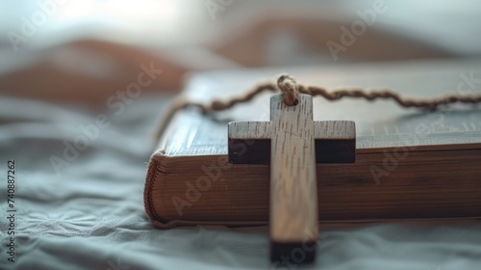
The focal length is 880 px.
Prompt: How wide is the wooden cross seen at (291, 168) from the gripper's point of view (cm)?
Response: About 3.3 cm across.

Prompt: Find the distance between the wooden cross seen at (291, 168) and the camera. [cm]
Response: That's 22.8 cm.

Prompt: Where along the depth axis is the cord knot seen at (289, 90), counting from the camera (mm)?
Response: Estimated at 251 mm.

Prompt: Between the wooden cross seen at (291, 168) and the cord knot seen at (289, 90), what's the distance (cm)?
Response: Around 3.2 cm.

